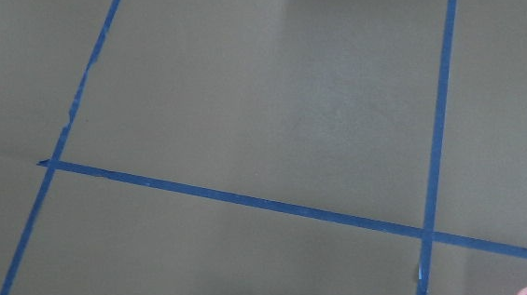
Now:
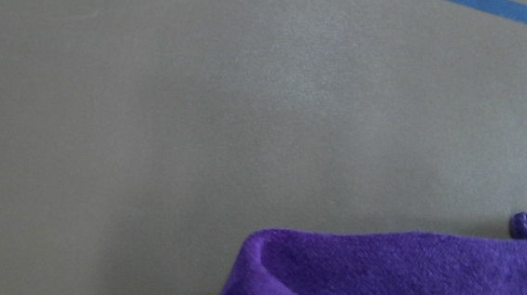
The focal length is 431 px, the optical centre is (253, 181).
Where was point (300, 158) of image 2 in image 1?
[197, 294]
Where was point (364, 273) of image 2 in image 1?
out of view
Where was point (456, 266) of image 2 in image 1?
out of view
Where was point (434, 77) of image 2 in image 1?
[254, 249]
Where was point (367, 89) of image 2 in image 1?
[224, 259]
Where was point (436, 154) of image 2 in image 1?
[255, 285]
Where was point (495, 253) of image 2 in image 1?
out of view
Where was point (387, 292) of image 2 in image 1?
out of view
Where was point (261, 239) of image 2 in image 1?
out of view
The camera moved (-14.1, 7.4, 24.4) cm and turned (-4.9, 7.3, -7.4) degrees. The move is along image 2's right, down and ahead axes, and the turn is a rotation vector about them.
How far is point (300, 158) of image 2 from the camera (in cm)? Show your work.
Same point in image 1: (197, 294)
Lens distortion: small
With the camera's turn undone = (197, 294) rotated by (4.9, -7.3, 7.4) degrees = (130, 246)
Disparity in x = 130 - 300 = -170 px
Pixels from centre = 130 - 253 = -123 px
Depth = (focal length × move right - pixels from centre × move ahead) / disparity = (431 × (-14.1) - (-123) × 24.4) / (-170) = (-6077.1 - (-3001.2)) / (-170) = -3075.9 / (-170) = 18.1 cm
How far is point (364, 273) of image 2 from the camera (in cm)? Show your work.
Same point in image 1: out of view, so can't triangulate
Estimated depth ≈ 14.4 cm
